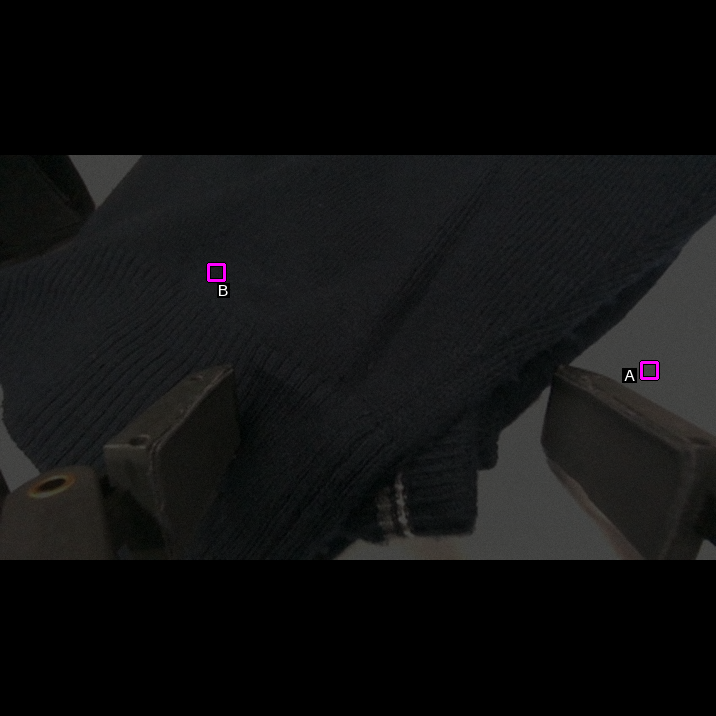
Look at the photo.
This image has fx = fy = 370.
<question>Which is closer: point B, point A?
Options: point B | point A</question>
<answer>point A</answer>
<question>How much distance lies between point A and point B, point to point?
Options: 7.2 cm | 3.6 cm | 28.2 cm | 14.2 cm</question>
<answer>14.2 cm</answer>
